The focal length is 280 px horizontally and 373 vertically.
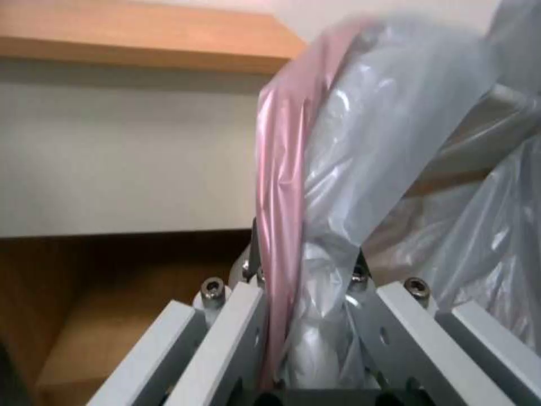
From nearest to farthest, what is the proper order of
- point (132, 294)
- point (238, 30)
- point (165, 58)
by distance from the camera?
1. point (165, 58)
2. point (238, 30)
3. point (132, 294)

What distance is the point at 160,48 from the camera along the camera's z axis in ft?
0.78

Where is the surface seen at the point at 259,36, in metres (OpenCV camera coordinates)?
(-0.015, -0.151, 0.335)

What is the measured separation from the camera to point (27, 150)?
0.27 m

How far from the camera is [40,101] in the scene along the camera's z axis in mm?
250

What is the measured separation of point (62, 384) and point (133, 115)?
382 mm

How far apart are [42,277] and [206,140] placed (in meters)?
0.36

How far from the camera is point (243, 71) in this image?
0.26 metres

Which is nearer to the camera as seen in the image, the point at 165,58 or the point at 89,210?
the point at 165,58

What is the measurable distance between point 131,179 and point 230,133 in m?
0.11

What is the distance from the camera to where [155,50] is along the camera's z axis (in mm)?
235

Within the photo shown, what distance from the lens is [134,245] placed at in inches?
24.96

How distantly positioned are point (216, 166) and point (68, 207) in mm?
162

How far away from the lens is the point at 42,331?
0.44 metres

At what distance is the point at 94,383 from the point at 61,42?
40.8 centimetres

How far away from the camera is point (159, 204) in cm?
31.3

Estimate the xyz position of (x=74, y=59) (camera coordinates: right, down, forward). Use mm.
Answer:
(-164, -89, 226)

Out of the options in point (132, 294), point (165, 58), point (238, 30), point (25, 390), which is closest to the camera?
point (165, 58)

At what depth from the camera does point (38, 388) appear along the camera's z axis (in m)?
0.43

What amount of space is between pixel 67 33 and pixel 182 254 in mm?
438

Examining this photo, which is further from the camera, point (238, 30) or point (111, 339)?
point (111, 339)

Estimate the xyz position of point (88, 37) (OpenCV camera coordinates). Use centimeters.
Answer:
(-16.3, -11.0, 24.2)

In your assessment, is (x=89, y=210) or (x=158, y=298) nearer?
(x=89, y=210)
